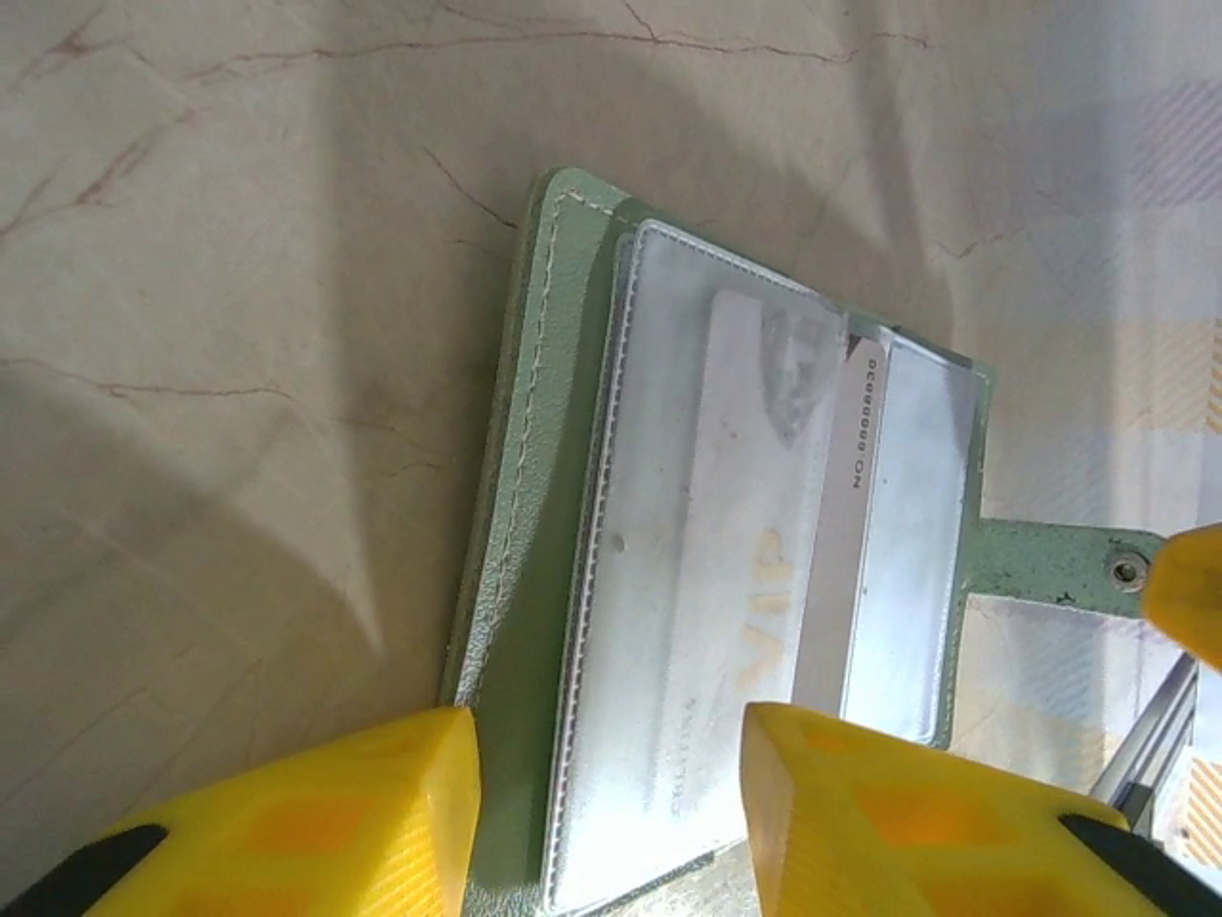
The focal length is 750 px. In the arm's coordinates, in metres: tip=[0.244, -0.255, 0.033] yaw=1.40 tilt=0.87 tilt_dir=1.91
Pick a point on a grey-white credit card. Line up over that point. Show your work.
Grey-white credit card: pixel (728, 352)
Where the gripper would land: (569, 729)
Offset right in the image ~ 0.030 m
Offset up in the image ~ 0.050 m
Image right, in the arm's axes = (cos(yaw), sin(yaw)) = (cos(1.40), sin(1.40)) = (0.170, 0.985)
Image up, in the arm's axes = (-sin(yaw), cos(yaw)) = (-0.985, 0.170)
Move = offset right * image right + offset up * image up = 0.030 * (0.170, 0.985) + 0.050 * (-0.985, 0.170) = (-0.044, 0.038) m
Goal = tip + move = (0.244, -0.255) + (-0.044, 0.038) = (0.200, -0.217) m
Distance to move = sqrt((-0.044)**2 + 0.038**2) = 0.058 m
Lined up already (within 0.02 m)? 0.058 >= 0.02, so no
